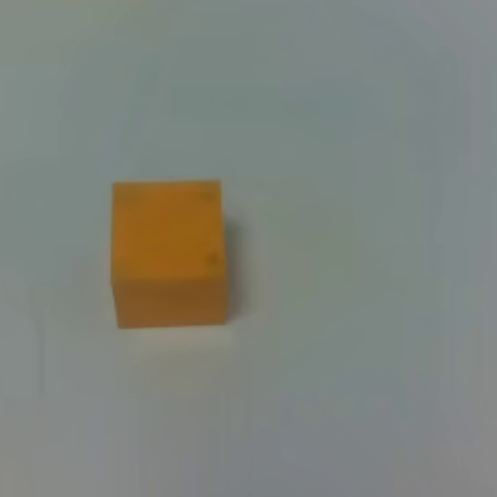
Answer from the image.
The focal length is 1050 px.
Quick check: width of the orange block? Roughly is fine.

4 centimetres

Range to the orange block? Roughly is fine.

38 centimetres

